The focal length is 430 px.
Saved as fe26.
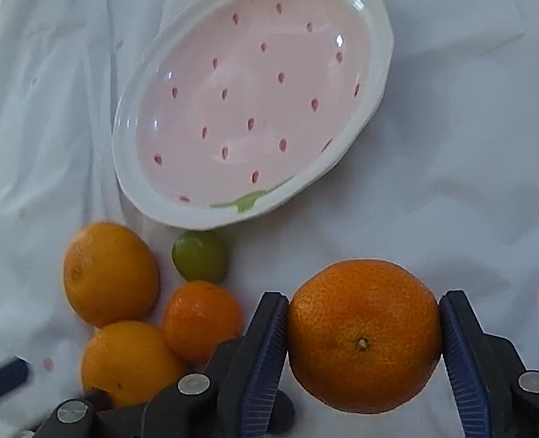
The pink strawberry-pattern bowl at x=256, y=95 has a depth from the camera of 10.9 in.
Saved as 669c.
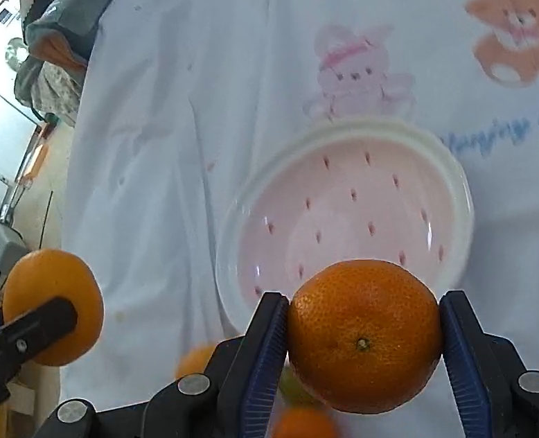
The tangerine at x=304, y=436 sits 9.2 in from the camera.
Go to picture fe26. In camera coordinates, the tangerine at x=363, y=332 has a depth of 3.8 in.
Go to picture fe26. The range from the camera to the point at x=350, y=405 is 4.0 in.
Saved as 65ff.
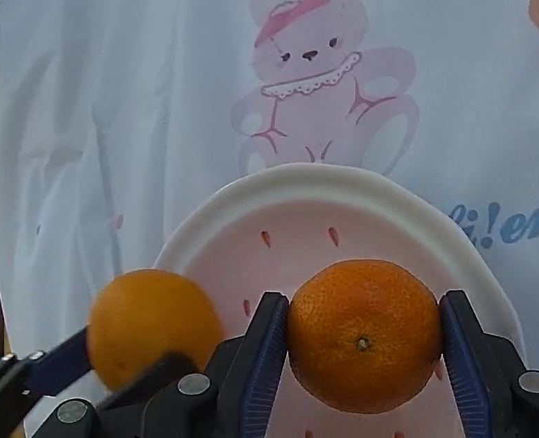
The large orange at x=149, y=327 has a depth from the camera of 6.3 in.
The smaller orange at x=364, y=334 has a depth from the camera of 3.7 in.
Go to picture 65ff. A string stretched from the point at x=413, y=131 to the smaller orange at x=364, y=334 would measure 4.2 in.
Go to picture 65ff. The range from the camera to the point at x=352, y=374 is 3.7 in.
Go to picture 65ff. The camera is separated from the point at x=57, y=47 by 14.6 in.
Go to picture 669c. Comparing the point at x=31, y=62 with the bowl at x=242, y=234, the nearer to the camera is the bowl at x=242, y=234.
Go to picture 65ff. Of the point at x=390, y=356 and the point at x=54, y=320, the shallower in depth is the point at x=390, y=356.
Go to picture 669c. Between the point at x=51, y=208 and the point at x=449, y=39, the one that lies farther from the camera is the point at x=51, y=208.
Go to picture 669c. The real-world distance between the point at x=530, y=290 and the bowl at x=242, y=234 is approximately 8.9 in.
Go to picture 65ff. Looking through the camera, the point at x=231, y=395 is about 3.1 in away.
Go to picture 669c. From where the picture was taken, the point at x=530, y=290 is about 8.6 in away.
